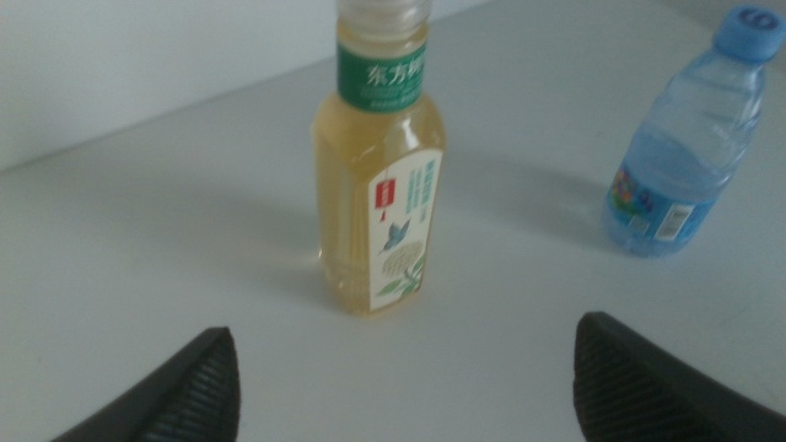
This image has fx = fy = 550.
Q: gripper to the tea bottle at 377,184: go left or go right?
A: left
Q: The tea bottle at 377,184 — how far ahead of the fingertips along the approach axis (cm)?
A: 15.7 cm
